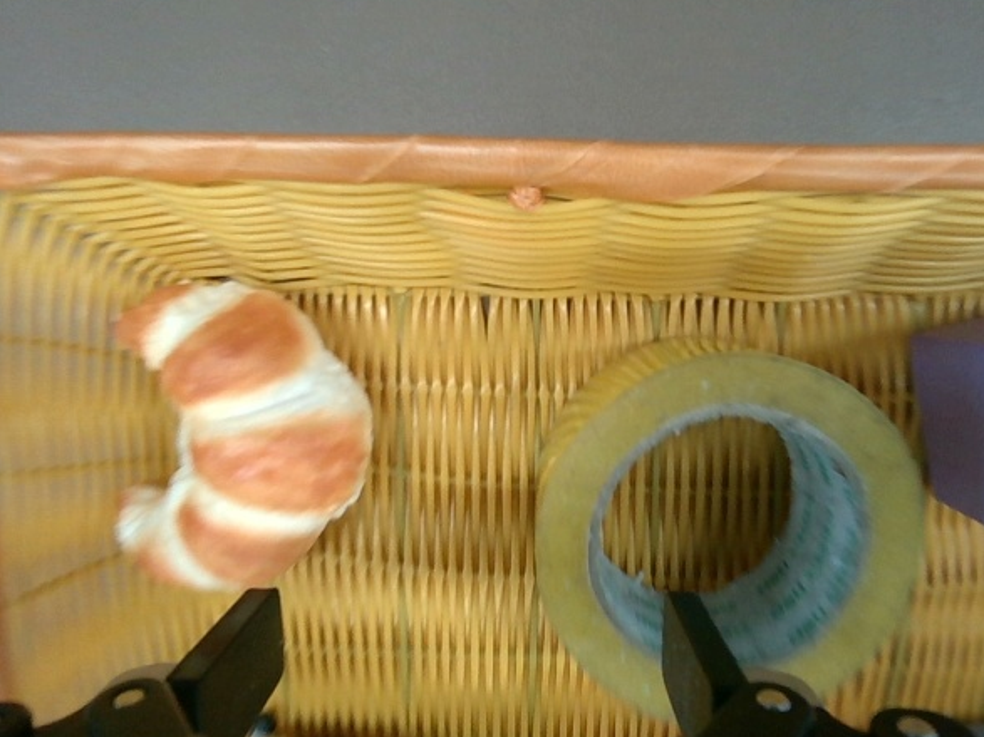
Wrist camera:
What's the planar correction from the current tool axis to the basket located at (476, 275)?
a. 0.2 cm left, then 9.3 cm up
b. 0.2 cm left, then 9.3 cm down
a

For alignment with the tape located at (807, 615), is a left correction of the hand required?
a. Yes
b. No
b

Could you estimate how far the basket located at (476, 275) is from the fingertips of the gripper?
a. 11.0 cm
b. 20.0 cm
a

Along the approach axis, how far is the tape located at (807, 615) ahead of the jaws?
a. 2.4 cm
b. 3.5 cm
b

